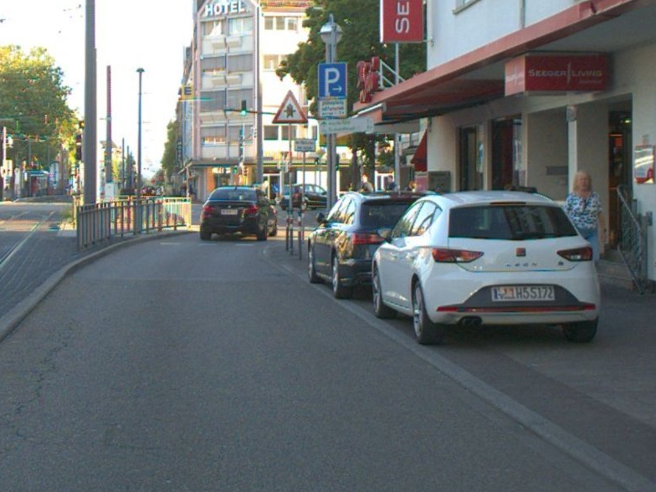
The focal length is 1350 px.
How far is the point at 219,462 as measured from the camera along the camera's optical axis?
764 centimetres

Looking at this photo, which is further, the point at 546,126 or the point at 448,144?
the point at 448,144

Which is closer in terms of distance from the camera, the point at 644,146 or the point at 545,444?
the point at 545,444

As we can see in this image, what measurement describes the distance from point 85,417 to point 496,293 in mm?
5132

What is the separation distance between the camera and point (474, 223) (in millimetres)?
13179

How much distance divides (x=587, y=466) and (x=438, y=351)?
198 inches

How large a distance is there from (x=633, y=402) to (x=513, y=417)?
1006 millimetres

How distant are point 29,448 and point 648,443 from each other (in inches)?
146

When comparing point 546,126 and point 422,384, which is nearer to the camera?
point 422,384

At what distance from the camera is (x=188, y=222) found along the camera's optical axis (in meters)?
43.3

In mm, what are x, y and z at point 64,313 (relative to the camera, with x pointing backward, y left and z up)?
(-16218, 3200, -786)

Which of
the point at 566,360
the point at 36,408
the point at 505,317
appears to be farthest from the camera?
the point at 505,317

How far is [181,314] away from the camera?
1624 cm

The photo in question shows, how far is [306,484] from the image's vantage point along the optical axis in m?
7.09

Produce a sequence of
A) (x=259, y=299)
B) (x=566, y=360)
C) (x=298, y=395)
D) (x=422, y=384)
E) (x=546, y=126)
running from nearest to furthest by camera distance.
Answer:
1. (x=298, y=395)
2. (x=422, y=384)
3. (x=566, y=360)
4. (x=259, y=299)
5. (x=546, y=126)

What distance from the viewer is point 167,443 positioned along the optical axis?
26.7 ft

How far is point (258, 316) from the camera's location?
16.1 m

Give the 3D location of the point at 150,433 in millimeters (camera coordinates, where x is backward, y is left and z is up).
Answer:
(-8442, 1113, -1121)

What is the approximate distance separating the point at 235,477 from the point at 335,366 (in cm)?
455

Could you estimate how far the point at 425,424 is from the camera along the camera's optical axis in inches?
359

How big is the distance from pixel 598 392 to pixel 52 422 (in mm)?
4138

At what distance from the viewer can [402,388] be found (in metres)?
10.7

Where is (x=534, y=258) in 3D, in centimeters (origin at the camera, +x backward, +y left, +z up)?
(-1302, -193, -11)
